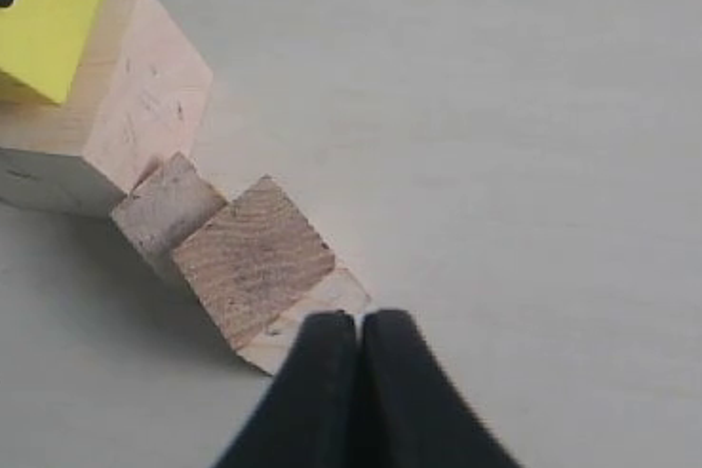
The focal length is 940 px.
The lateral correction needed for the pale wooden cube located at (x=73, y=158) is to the left.
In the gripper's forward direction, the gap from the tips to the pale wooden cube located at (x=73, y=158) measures 22.6 cm.
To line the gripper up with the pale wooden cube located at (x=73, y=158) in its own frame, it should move 10.2 cm left and 6.3 cm down.
